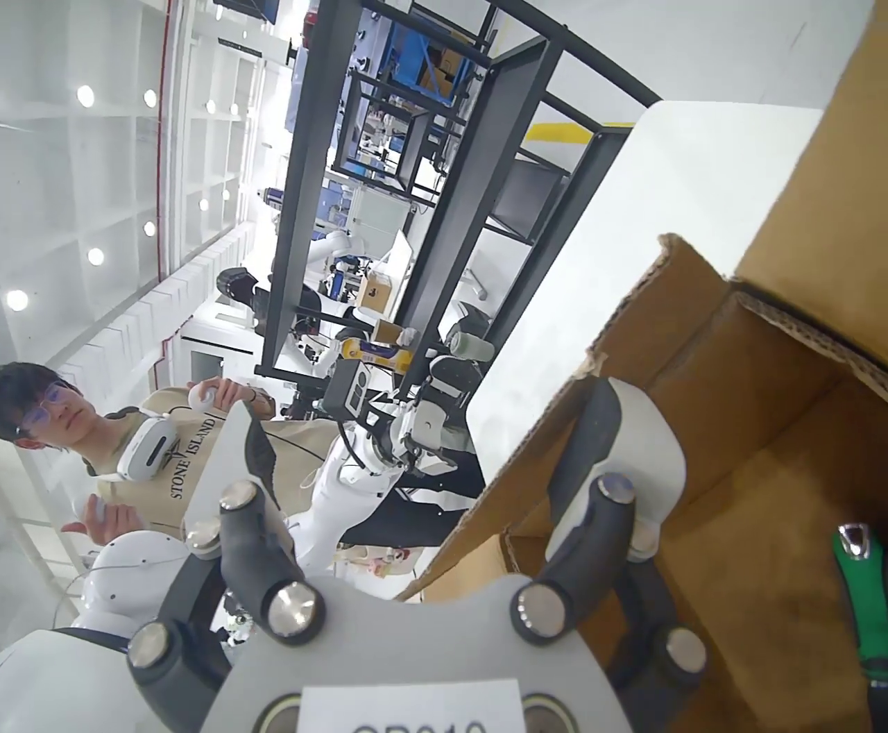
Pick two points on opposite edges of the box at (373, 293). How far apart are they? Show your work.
Physical size ≈ 18.4 cm
Endpoints: (369, 308), (380, 274)
Size in pixels = sqrt((380 - 369)^2 + (308 - 274)^2) = 36 px
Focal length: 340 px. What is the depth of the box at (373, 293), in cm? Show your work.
Depth = focal length * physical size / size in pixels = 340 * 18.4 / 36 = 173.8 cm
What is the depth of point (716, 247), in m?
0.315
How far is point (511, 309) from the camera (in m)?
1.097
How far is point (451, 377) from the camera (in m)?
0.385
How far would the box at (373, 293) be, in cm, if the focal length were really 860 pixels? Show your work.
Depth = focal length * physical size / size in pixels = 860 * 18.4 / 36 = 439.6 cm
